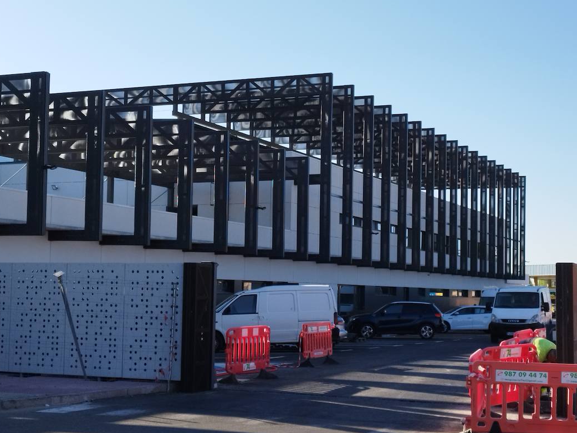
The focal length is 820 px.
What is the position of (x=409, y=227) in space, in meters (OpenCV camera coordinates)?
(8.85, 0.77, 59.42)

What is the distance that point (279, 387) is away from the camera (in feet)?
55.8

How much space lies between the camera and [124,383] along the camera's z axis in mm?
16230

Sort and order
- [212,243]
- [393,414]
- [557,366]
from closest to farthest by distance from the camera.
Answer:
1. [557,366]
2. [393,414]
3. [212,243]

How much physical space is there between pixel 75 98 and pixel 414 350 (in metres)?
14.5

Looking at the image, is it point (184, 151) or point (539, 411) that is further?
point (184, 151)

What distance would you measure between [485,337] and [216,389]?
24.6 m

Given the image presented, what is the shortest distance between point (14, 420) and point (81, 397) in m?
2.34

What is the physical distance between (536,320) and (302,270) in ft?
45.7

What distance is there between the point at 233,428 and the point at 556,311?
16.7ft

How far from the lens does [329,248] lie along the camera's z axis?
4191cm

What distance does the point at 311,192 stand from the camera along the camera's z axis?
46154 millimetres

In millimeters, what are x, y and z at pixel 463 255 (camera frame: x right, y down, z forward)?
(14745, 3312, 68152)

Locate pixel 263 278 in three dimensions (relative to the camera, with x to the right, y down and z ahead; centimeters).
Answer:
(-121, 295, 3886)

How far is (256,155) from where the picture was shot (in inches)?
1370

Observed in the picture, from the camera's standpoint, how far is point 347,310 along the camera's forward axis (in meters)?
49.1

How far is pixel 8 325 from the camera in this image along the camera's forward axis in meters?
18.0

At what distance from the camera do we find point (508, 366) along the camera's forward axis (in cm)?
1074

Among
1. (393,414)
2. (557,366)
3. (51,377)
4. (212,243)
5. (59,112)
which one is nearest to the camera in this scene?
(557,366)

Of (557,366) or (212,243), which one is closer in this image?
(557,366)

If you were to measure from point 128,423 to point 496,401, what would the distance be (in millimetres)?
5917

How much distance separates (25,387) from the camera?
15419 millimetres

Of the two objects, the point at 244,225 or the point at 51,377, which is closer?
the point at 51,377
